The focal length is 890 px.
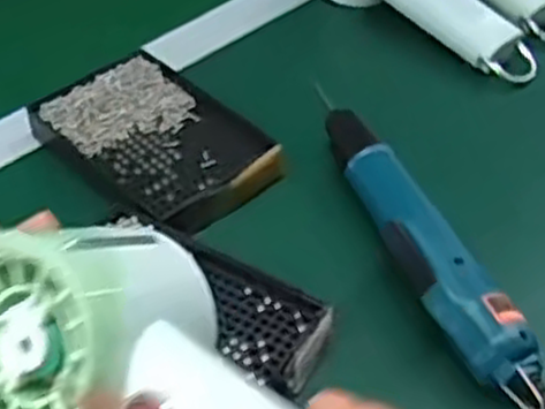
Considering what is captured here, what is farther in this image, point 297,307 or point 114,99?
point 114,99

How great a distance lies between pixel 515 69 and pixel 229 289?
10.52 inches

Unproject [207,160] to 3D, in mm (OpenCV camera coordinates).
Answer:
(-37, -26, 527)

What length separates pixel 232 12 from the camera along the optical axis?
0.663 meters

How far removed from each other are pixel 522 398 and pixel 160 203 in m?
0.224

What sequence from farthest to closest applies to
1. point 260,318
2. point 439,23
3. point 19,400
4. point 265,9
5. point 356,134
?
point 265,9 → point 439,23 → point 356,134 → point 260,318 → point 19,400

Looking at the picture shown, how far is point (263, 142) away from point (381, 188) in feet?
0.271

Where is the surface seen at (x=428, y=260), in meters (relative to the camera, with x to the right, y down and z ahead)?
(0.076, 0.028, 0.434)

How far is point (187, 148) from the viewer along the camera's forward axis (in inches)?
21.12

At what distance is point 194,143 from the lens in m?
0.538

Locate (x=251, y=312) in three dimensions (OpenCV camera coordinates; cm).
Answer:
(-1.0, 5.4, 44.9)

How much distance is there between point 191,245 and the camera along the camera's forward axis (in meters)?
0.474

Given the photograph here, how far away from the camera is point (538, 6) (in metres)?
0.639

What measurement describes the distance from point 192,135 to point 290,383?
184 mm

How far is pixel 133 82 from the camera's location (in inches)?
22.65

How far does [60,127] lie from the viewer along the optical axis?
546 mm

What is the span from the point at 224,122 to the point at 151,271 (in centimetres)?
29.4

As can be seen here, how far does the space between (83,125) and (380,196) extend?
0.189 meters

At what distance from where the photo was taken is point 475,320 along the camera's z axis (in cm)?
41.0

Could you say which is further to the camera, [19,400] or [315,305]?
[315,305]

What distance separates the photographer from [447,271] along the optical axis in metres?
0.433

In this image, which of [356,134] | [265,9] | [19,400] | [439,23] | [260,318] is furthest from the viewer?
[265,9]

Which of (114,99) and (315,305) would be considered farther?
(114,99)
